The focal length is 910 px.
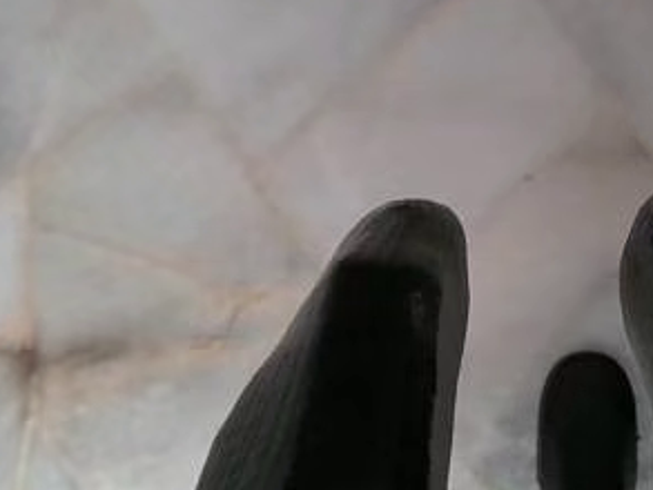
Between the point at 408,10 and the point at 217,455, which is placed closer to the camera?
the point at 217,455

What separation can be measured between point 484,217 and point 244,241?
0.180 m

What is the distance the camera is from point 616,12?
643 millimetres

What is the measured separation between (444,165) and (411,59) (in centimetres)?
8.5

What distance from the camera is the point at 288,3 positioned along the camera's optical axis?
689 millimetres

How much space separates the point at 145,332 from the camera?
2.313 ft

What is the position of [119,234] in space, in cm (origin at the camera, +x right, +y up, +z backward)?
(-15.2, 1.0, -71.2)

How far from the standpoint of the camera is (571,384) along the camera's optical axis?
61.5cm

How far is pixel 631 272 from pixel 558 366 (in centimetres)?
55.7

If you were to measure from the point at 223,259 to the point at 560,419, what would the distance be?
0.272m

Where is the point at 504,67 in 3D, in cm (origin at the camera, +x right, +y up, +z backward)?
(13.3, 13.3, -65.6)

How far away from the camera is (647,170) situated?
2.076 feet

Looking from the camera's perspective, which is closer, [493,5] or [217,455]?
[217,455]

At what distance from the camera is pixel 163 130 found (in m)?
0.708

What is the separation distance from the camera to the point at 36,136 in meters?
0.729

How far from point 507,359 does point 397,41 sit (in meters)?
0.250

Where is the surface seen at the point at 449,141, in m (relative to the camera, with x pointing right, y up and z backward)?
(0.091, 0.078, -0.662)

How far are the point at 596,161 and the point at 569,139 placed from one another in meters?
0.026

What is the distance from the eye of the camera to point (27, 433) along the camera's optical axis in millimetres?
716

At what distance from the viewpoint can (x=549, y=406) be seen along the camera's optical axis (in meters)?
0.620
